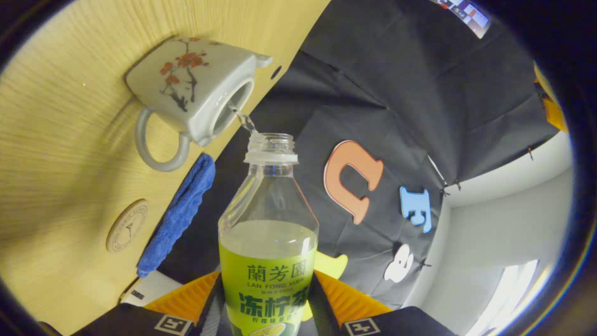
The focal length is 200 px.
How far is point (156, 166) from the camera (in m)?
0.105
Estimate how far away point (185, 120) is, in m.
0.089
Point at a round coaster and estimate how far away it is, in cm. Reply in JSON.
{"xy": [130, 220], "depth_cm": 22.0}
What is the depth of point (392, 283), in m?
0.870
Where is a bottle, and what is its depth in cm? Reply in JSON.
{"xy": [267, 222], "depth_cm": 10.6}
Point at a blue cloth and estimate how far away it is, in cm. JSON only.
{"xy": [183, 206], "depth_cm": 42.1}
